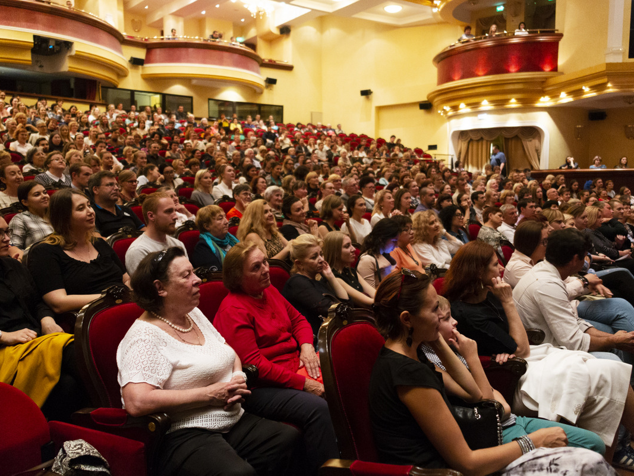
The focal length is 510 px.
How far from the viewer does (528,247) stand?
7.69 feet

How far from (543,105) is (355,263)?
9027 mm

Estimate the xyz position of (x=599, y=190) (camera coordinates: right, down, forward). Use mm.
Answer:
(4127, -691, 7369)

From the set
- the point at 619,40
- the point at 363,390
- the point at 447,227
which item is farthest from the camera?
the point at 619,40

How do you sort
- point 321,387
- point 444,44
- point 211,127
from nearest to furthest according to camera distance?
point 321,387 → point 211,127 → point 444,44

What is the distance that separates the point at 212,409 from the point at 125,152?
15.5 feet

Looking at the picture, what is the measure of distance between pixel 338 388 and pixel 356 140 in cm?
1178

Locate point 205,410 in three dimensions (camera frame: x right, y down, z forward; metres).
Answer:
(-0.28, 0.44, 1.31)

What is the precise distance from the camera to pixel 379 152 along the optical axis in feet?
36.1

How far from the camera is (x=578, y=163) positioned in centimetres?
1105

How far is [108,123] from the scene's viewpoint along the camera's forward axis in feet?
28.1

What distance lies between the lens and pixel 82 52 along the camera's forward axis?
1070 cm

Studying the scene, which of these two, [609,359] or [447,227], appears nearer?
[609,359]

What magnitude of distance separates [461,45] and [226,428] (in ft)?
35.8

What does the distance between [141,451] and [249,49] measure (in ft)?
47.4

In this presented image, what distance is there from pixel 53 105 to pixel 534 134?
9414mm

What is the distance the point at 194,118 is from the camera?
40.9 feet

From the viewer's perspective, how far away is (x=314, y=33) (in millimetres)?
15730

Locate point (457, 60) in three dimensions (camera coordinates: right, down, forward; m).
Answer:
(3.03, -3.81, 10.90)

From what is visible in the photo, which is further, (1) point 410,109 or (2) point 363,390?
(1) point 410,109

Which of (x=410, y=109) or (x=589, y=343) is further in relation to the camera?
(x=410, y=109)

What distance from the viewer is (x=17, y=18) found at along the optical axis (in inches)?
389

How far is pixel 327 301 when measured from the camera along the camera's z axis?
2.02m
